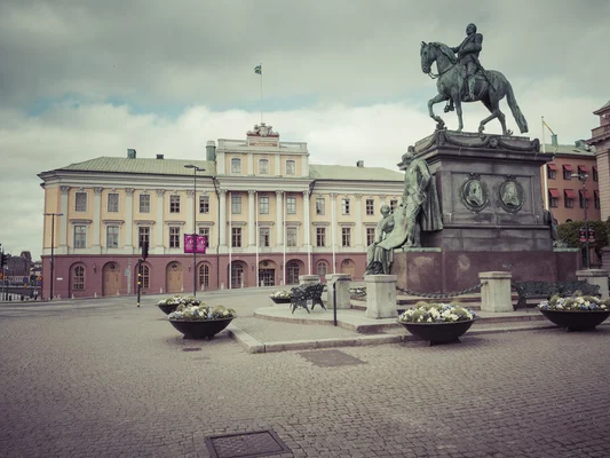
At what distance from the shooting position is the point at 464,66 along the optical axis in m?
16.1

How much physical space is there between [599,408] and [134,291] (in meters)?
55.9

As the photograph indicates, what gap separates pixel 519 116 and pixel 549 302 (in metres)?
8.50

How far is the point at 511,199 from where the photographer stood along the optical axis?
15.4m

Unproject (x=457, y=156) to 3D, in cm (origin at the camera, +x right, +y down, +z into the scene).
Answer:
(490, -234, 1506)

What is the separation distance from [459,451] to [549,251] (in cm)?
1300

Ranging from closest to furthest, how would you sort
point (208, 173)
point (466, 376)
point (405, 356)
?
1. point (466, 376)
2. point (405, 356)
3. point (208, 173)

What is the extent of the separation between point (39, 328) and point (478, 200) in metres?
14.8

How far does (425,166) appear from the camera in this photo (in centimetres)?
1491

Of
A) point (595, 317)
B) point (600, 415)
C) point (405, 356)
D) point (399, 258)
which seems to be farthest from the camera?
point (399, 258)

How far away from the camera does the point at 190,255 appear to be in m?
56.7

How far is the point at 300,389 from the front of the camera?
6331 mm

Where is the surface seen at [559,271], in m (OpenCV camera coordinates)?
(8.29, 1.40, 15.21)

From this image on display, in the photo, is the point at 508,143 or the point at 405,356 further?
the point at 508,143

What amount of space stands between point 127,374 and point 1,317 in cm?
1729

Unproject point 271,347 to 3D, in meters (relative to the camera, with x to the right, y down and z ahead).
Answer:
(-0.66, 2.34, 9.34)

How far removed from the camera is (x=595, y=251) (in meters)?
57.1

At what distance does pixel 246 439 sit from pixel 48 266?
56.1 metres

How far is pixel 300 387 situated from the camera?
6448 millimetres

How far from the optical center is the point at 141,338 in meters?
11.9

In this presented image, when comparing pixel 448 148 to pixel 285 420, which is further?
pixel 448 148

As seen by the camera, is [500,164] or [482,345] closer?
[482,345]

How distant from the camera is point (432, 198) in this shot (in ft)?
48.2
